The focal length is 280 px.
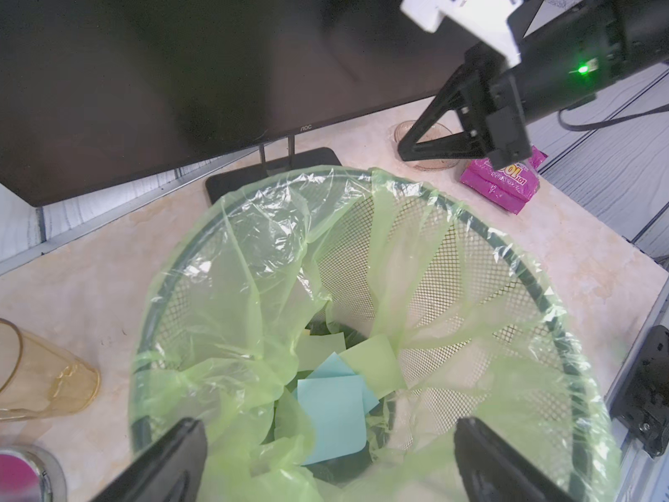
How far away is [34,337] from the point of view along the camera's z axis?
241 millimetres

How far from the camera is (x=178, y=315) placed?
147 mm

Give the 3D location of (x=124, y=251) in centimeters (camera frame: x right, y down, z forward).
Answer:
(-32.0, 0.1, 40.7)

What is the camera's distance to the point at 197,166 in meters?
0.495

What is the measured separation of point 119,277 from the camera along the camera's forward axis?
38.9 cm

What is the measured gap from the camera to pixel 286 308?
23.4cm

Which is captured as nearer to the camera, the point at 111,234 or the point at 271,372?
the point at 271,372

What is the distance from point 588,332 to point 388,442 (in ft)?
1.333

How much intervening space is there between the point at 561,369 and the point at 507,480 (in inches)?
4.99

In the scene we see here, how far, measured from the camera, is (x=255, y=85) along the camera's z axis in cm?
27.1

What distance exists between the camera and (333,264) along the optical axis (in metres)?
0.256

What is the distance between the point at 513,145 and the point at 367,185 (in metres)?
0.113

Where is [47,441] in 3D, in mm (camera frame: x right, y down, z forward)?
(-330, 203, 294)

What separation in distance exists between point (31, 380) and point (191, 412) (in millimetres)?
226

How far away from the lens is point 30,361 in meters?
0.228

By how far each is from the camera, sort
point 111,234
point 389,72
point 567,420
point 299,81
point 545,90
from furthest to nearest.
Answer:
1. point 111,234
2. point 389,72
3. point 299,81
4. point 545,90
5. point 567,420

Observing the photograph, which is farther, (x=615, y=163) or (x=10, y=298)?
(x=615, y=163)

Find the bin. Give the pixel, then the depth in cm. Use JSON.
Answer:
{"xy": [452, 260], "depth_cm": 20.8}
